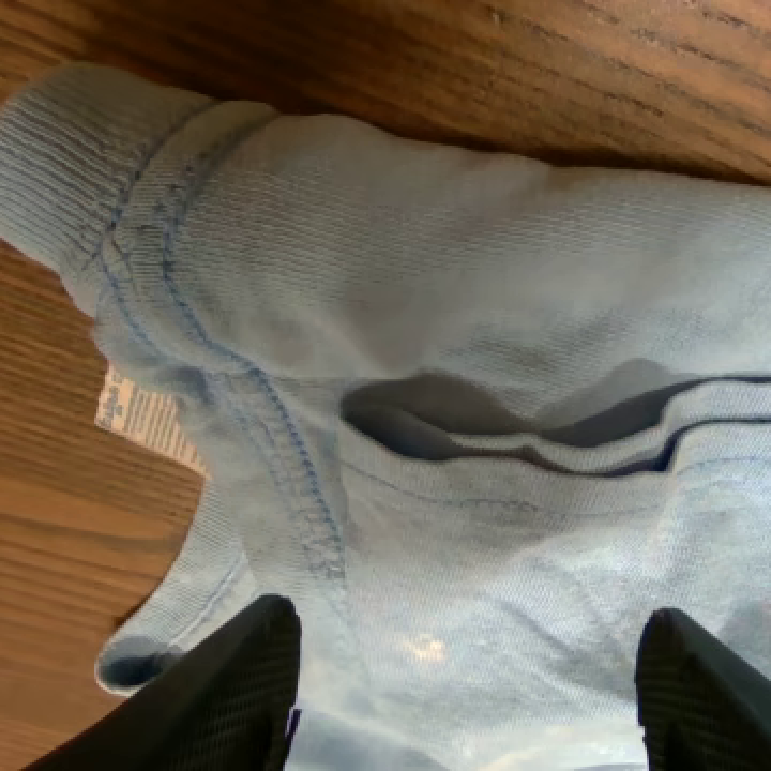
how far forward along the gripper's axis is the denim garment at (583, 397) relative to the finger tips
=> 0.043 m
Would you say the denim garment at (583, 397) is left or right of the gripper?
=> right
